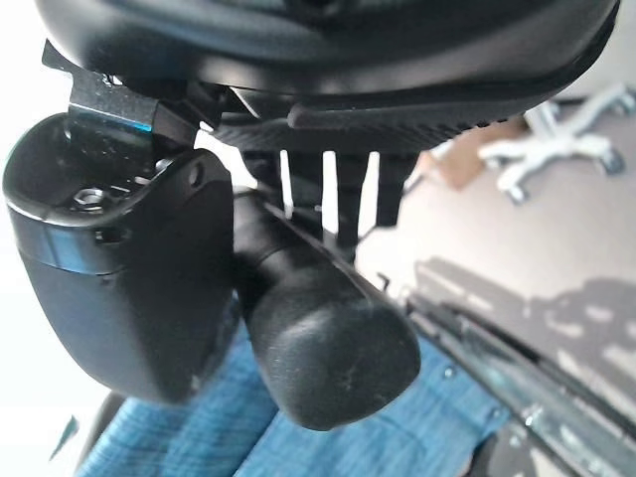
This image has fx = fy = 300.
Measured from the camera, the closer of the point at (x=488, y=162) and the point at (x=162, y=337) is the point at (x=162, y=337).
Measured from the camera, the closer of the point at (x=536, y=120) and the point at (x=55, y=172) is the point at (x=55, y=172).
Measured from the camera, the closer of the point at (x=480, y=168) and the point at (x=344, y=141) is the point at (x=344, y=141).
Seen from the camera, the point at (x=265, y=342) lies at a depth of 0.07 metres.
The point at (x=488, y=162) and the point at (x=344, y=141) are 1.19 metres apart.
